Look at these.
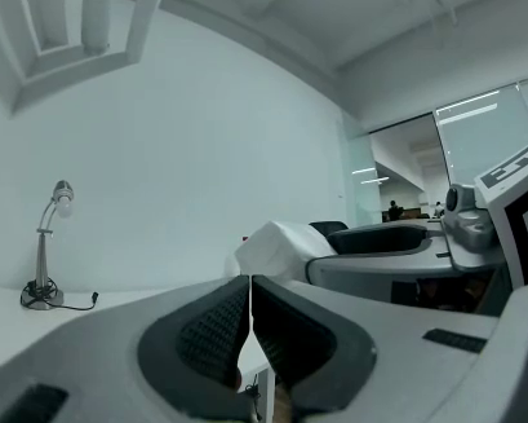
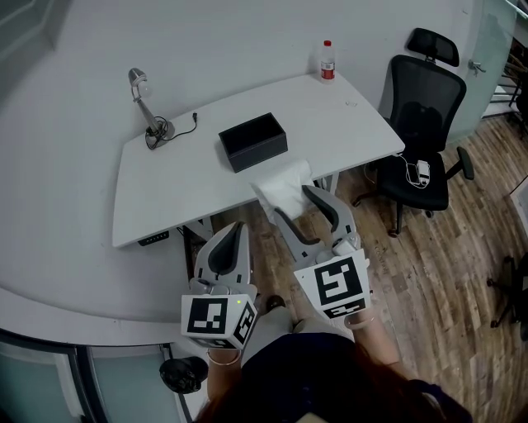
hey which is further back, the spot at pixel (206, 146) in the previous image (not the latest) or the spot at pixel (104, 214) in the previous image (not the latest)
spot at pixel (206, 146) in the previous image (not the latest)
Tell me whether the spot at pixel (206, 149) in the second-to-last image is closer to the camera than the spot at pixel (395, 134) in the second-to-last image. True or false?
true
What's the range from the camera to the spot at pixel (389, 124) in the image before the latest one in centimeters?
209.5
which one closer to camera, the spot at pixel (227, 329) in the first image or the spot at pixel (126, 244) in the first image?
spot at pixel (227, 329) in the first image
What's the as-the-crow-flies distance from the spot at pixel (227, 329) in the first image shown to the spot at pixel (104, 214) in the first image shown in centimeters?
86.0
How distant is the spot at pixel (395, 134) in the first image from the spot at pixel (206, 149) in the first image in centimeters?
480.2
